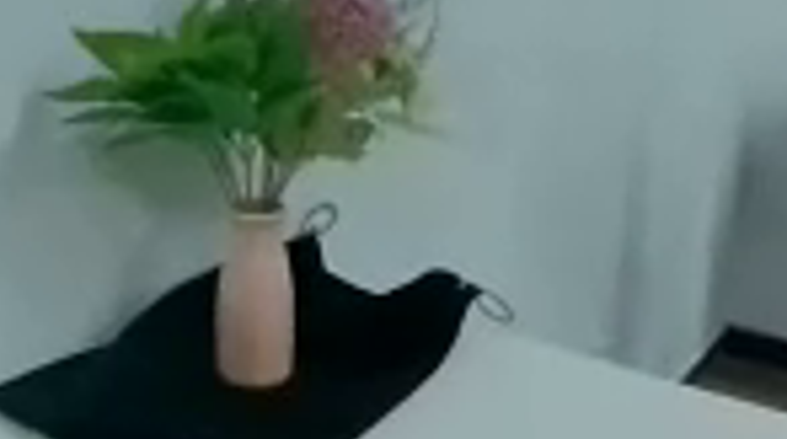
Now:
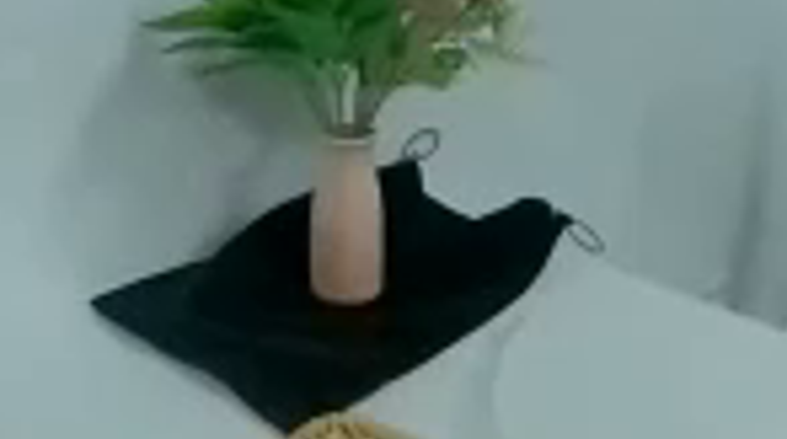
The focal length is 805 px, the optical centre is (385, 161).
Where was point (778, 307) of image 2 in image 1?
[661, 364]
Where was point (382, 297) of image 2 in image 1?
[292, 379]
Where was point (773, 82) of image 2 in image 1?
[647, 150]
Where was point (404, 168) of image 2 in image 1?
[305, 243]
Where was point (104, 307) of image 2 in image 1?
out of view
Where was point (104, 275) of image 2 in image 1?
out of view
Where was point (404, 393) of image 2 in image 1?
out of view
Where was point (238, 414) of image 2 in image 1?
out of view
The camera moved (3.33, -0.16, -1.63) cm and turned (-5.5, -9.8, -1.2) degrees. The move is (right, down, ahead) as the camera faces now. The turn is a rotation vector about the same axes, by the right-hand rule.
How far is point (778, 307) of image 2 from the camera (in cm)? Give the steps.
In image 1: (661, 364)
Lens distortion: too large to triangulate
Depth by eye ≈ 179.0 cm
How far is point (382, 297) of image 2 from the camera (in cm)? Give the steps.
In image 1: (292, 379)
Lens distortion: small
With the camera's turn undone = (292, 379) rotated by (5.5, 9.8, 1.2) degrees = (427, 296)
Shift in x = 427 − 382 = 45 px
Pixels from centre = 427 − 385 = 42 px
Depth = (focal length × move right − pixels from centre × move ahead) / shift = (805 × 3.33 − 42 × (-1.63)) / 45 = (2680.65 − (-68.46)) / 45 = 2749.11 / 45 = 61.1 cm
